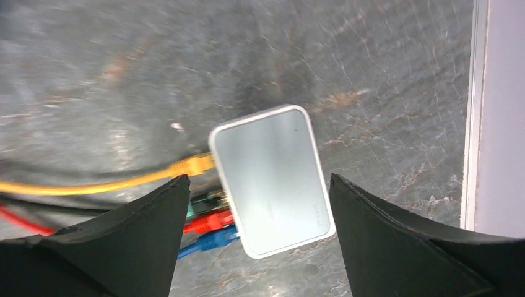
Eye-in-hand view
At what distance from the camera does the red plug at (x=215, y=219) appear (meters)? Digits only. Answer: 0.199
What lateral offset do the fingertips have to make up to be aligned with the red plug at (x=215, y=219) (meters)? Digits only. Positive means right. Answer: -0.033
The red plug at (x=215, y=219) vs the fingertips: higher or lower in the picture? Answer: lower
